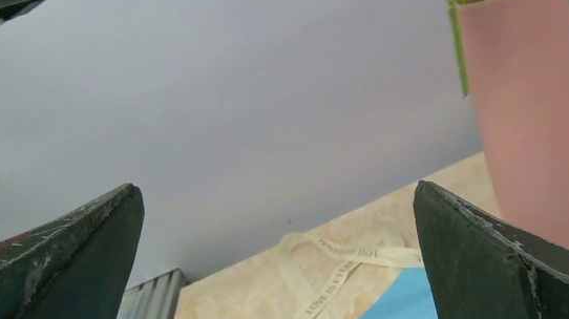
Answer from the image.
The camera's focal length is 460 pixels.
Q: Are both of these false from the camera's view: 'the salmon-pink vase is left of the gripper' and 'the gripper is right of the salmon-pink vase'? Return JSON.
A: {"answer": "yes"}
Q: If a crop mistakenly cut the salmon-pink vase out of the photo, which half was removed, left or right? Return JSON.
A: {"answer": "right"}
